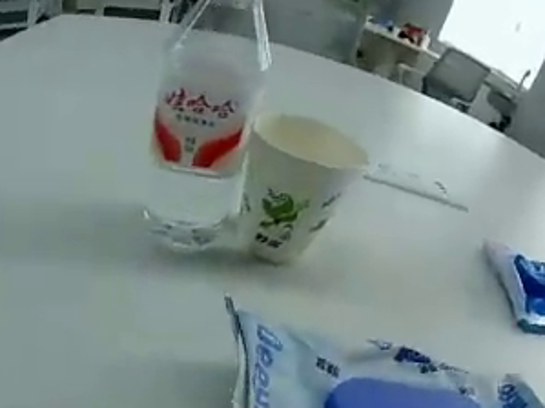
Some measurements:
1. Range to the surface at (x=513, y=108)? Round it.
95 inches
2. Range to the surface at (x=401, y=286)? Round it.
11 inches
3. Range to the surface at (x=146, y=71)? Round it.
20 inches
